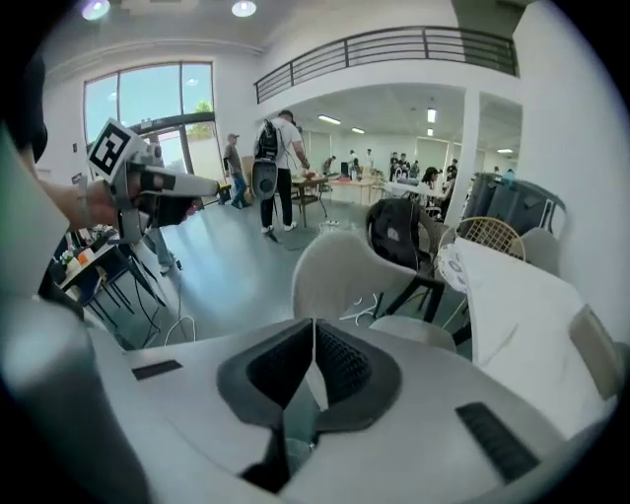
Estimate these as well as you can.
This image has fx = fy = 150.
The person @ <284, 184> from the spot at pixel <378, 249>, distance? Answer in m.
~1.46 m
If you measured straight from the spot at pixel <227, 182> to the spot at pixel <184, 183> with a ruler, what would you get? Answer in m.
~5.06 m
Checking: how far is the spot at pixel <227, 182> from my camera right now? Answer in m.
~3.96 m
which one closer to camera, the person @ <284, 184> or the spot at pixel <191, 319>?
the spot at pixel <191, 319>
